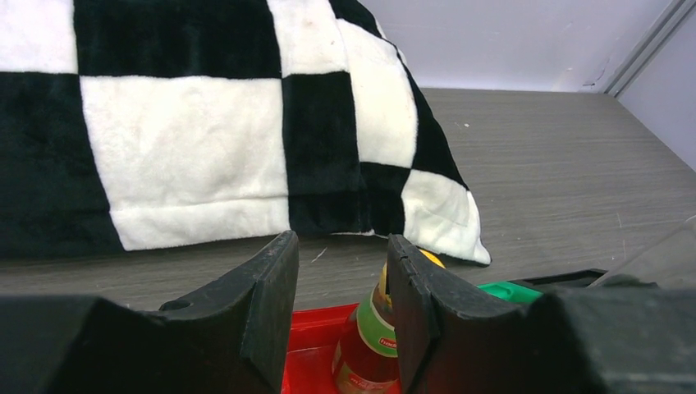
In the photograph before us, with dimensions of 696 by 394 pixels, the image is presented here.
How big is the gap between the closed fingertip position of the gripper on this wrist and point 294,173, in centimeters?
16.8

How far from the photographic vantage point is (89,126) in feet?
0.843

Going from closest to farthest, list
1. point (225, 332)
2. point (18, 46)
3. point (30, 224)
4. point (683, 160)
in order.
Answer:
point (225, 332) < point (18, 46) < point (30, 224) < point (683, 160)

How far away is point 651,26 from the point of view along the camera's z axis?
670 millimetres

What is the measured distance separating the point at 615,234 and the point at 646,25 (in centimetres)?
46.6

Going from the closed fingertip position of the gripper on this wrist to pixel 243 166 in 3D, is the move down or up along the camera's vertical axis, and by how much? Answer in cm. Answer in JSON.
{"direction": "up", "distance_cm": 4.6}

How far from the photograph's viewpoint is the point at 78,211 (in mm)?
279

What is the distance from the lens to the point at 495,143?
1.874 ft

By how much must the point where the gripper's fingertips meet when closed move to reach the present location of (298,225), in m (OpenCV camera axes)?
(-0.042, 0.006, 0.173)

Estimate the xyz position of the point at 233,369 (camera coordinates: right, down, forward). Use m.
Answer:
(-0.021, 0.031, 0.065)

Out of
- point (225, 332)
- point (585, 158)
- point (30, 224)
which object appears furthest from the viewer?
point (585, 158)

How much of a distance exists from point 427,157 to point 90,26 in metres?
0.292

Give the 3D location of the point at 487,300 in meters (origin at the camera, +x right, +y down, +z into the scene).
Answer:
(0.031, 0.022, 0.077)

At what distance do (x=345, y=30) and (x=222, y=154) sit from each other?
0.548 ft

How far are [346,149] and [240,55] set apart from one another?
11.6cm

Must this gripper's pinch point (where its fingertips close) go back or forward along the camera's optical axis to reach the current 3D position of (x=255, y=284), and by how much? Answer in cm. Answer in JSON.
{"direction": "back", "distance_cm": 6.0}

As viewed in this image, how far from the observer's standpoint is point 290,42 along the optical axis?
30.3cm

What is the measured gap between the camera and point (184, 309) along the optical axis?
0.070 m

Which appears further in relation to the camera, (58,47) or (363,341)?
(58,47)

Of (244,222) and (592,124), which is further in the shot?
(592,124)

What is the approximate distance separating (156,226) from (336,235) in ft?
0.608

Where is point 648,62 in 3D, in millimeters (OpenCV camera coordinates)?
(602, -273, 702)

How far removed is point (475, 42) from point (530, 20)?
0.099 meters

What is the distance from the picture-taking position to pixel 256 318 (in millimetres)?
80

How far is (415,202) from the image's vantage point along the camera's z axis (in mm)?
347

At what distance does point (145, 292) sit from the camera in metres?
0.334

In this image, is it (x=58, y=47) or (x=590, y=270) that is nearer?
(x=58, y=47)
